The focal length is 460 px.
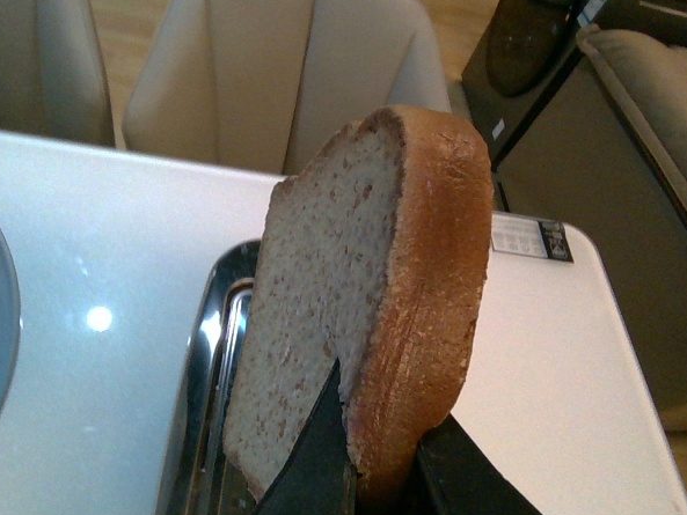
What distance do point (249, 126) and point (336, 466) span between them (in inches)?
28.76

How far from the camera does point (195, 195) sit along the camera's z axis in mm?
582

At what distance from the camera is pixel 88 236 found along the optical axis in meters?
0.509

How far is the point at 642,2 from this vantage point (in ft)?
4.564

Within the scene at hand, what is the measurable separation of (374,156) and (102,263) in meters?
0.483

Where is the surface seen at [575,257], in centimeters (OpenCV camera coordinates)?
(34.6, 0.0, 69.2)

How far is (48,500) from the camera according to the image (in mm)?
371

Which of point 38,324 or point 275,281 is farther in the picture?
point 38,324

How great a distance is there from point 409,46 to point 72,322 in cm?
58.6

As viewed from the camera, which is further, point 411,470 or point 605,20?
point 605,20

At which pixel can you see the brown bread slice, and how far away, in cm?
(363,295), 8.2 cm

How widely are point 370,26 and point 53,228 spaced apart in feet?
1.674

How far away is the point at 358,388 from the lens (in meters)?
0.071

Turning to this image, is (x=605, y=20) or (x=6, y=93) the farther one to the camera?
(x=605, y=20)

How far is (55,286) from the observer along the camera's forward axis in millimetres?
468

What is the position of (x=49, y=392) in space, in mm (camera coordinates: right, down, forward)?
(-271, 125, 413)

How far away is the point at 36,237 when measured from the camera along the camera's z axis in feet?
1.617

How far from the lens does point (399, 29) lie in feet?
2.242
